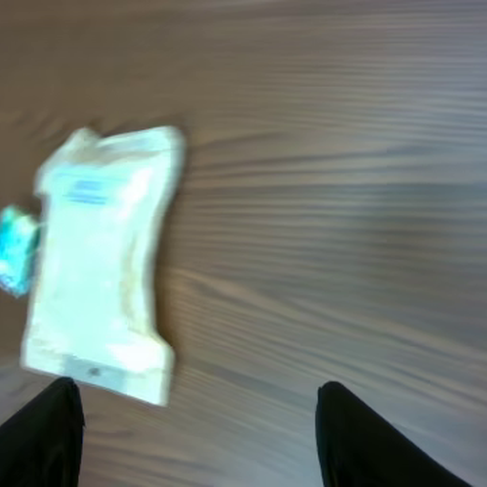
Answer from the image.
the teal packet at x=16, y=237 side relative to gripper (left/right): left
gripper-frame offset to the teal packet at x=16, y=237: left by 184 mm, down by 96 mm, forward by 304 mm
